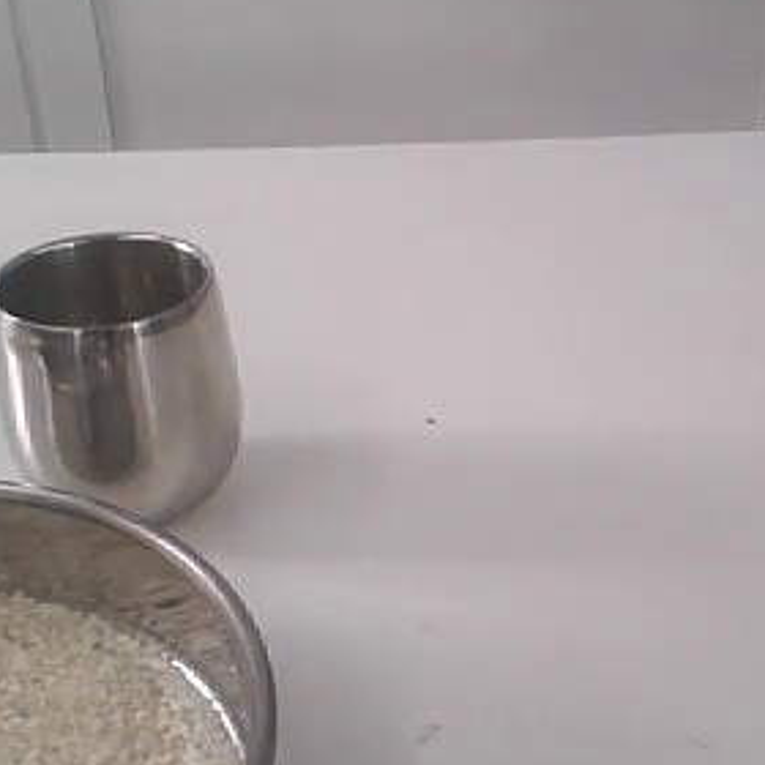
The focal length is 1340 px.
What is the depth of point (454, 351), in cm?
52.7
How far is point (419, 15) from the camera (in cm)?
107.8
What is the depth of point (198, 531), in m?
0.438
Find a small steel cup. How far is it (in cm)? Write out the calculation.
Pixel: (91, 351)
Endpoints: (2, 395), (232, 362)
Apparent span = √((232 − 2)² + (395 − 362)²) = 232 px
Actual span ≈ 7.0 cm
Distance = focal length × actual span / apparent span = 1340 × 7.0 / 232 = 40.4 cm
